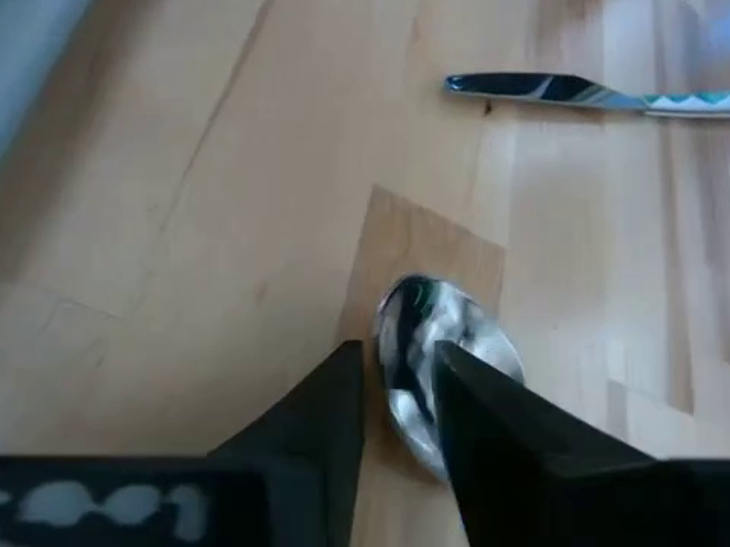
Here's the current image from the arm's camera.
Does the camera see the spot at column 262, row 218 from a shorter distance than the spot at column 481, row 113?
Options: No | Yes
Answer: Yes
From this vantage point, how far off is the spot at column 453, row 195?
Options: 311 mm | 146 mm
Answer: 146 mm
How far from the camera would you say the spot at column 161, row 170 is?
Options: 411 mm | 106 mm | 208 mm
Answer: 106 mm
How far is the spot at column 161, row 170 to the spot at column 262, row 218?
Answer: 24 mm.
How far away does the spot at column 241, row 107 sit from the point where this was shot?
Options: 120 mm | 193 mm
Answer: 120 mm
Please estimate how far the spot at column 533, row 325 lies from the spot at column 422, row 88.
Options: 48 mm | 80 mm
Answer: 80 mm
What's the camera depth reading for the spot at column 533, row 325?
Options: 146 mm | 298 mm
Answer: 146 mm
